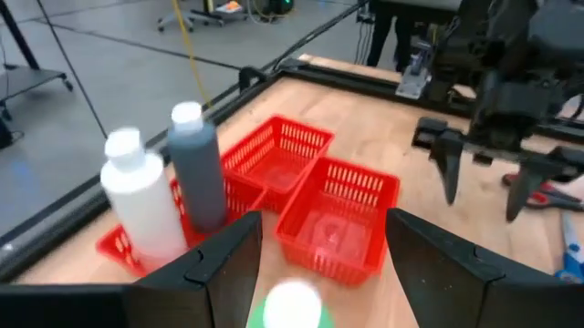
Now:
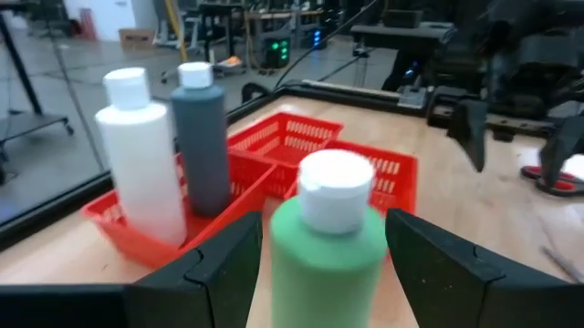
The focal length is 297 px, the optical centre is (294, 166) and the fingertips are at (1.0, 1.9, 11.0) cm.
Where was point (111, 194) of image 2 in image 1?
[118, 228]
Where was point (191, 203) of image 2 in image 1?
[189, 221]
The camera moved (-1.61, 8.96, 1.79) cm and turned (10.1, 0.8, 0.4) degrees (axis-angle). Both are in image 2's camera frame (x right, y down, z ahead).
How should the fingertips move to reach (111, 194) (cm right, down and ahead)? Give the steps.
In image 1: (118, 228)
Lens distortion: small
Without the rotation = (118, 228) rotated by (-10.1, -0.8, -0.4) degrees = (103, 288)
Shift in y = 288 − 194 = 94 px
Pixels from centre = 288 − 166 = 122 px
Depth = (focal length × move down − pixels from centre × move ahead) ÷ shift = (297 × 8.96 − 122 × 1.79) ÷ 94 = (2661.12 − 218.38) ÷ 94 = 2442.74 ÷ 94 = 26.0 cm
Right of the camera ≈ -16.2 cm
Down from the camera ≈ 2.5 cm
Offset = (right, down, depth) − fingertips = (-16.2, 2.5, 26.0) − (1.0, 1.9, 11.0) = (-17.2, 0.6, 15.0) cm
Between the fingers? no
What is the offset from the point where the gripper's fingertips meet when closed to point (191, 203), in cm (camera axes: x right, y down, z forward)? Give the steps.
In image 1: (189, 221)
Lens distortion: small
Without the rotation = (189, 221) rotated by (-10.1, -0.8, -0.4) degrees = (179, 279)
Shift in y = 279 − 203 = 76 px
Pixels from centre = 279 − 166 = 113 px
Depth = (focal length × move down − pixels from centre × move ahead) ÷ shift = (297 × 8.96 − 113 × 1.79) ÷ 76 = (2661.12 − 202.27) ÷ 76 = 2458.85 ÷ 76 = 32.4 cm
Right of the camera = (x − centre x) × depth ÷ focal length = (191 − 294) × 32.4 ÷ 297 = -11.2 cm
Down from the camera = (y − centre y) × depth ÷ focal length = (203 − 166) × 32.4 ÷ 297 = 4.0 cm
Offset = (right, down, depth) − fingertips = (-11.2, 4.0, 32.4) − (1.0, 1.9, 11.0) = (-12.2, 2.1, 21.4) cm
Between the fingers? no
